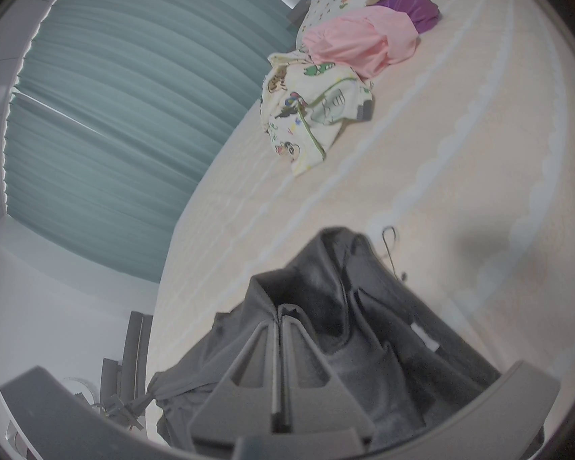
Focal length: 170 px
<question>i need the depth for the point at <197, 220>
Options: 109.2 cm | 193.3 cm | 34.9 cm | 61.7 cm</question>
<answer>61.7 cm</answer>
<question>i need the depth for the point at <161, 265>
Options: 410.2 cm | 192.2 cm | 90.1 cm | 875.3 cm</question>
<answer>192.2 cm</answer>
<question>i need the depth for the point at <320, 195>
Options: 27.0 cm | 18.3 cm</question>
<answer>18.3 cm</answer>
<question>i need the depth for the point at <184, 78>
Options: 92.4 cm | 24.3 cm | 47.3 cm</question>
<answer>92.4 cm</answer>
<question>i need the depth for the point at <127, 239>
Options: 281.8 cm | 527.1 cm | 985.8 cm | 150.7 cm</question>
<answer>150.7 cm</answer>
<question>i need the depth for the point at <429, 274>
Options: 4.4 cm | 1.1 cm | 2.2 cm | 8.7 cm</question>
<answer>8.7 cm</answer>
